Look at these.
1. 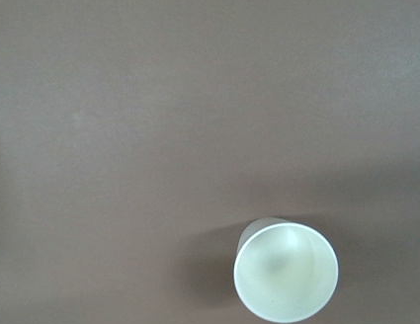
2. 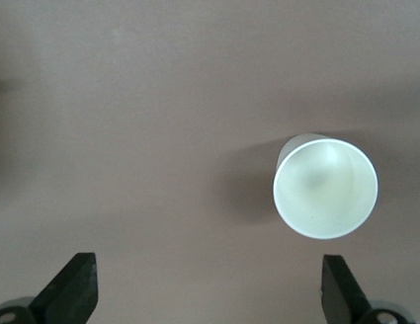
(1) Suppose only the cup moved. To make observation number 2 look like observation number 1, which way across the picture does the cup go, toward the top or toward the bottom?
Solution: toward the bottom
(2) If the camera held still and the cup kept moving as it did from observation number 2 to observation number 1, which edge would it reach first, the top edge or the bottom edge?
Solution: the bottom edge
